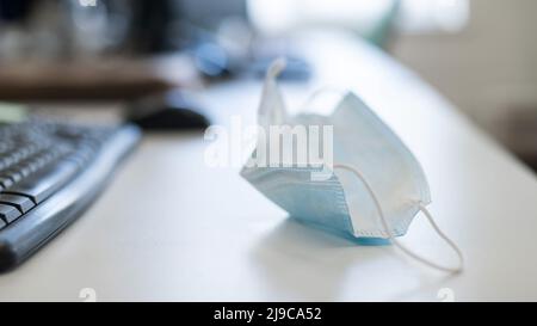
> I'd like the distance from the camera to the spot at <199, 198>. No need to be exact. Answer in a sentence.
I'd estimate 83 cm.
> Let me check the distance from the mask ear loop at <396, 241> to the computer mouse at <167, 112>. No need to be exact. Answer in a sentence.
It comes to 50 cm.
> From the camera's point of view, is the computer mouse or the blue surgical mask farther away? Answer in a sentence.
The computer mouse is further.
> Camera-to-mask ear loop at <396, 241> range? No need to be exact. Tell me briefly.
About 69 cm from the camera.
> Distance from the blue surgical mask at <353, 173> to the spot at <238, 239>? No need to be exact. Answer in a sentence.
I'd say 10 cm.
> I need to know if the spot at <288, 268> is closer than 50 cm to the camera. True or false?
false
